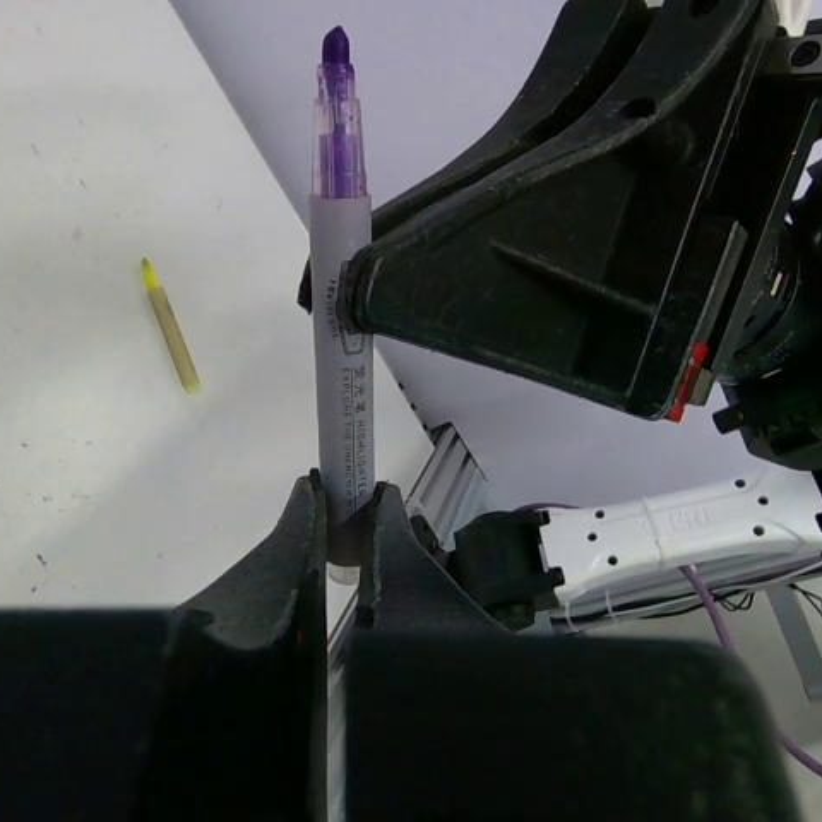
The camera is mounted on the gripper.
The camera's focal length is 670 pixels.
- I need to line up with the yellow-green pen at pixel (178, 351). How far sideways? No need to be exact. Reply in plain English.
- The left-right offset of the yellow-green pen at pixel (178, 351) with respect to the end effector is 0.15 meters left.
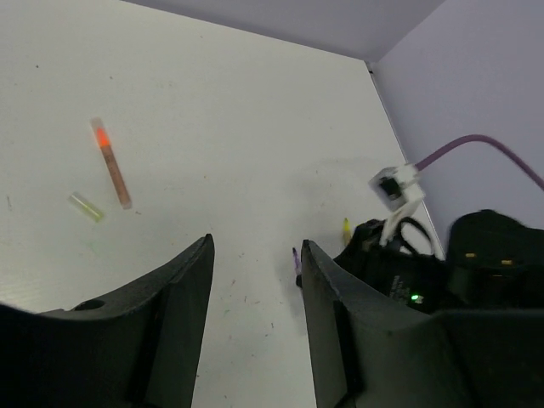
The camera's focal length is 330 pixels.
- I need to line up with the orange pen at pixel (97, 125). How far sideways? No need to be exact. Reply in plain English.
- The left-right offset of the orange pen at pixel (97, 125) with respect to the end effector is 0.22 meters left.
